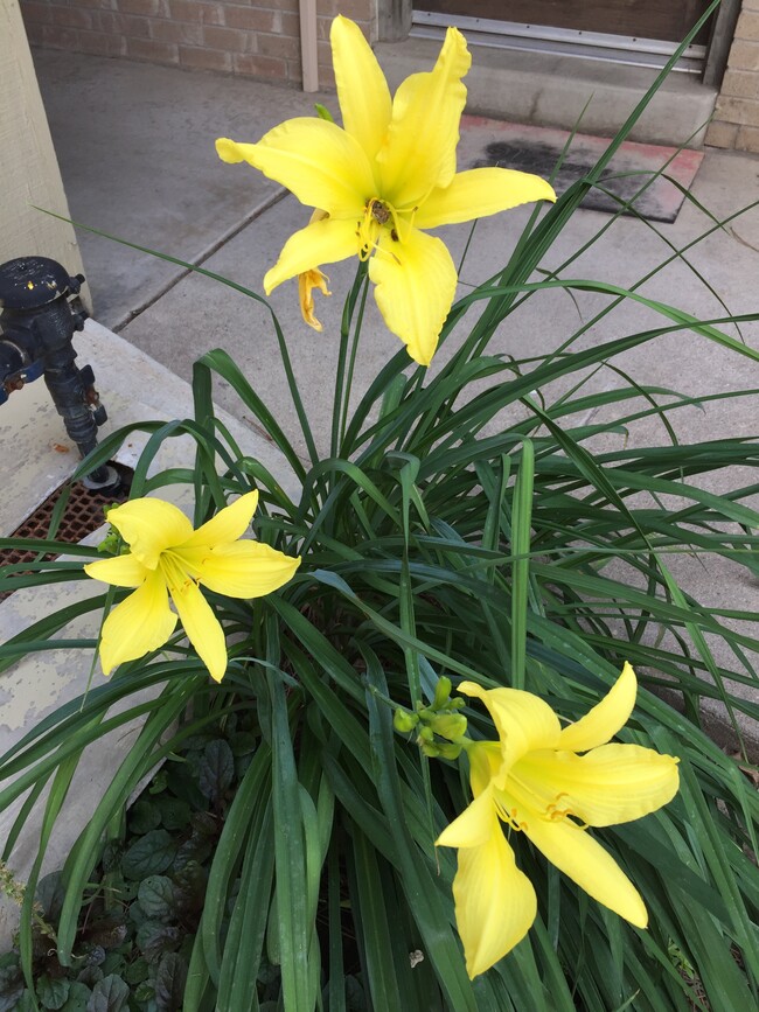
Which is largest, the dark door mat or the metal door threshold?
metal door threshold
